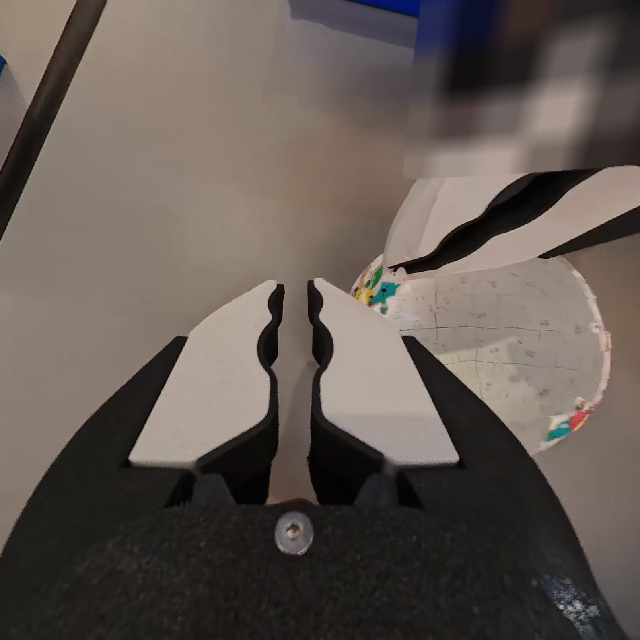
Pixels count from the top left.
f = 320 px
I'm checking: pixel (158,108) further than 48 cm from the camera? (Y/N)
N.
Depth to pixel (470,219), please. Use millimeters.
Roughly 126 mm.
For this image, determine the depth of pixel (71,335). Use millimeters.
Roughly 234 mm.
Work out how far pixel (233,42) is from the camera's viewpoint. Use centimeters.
Approximately 26.7 cm.
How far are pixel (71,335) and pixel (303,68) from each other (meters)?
0.292 m
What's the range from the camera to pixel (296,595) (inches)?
I'd estimate 1.7 in.
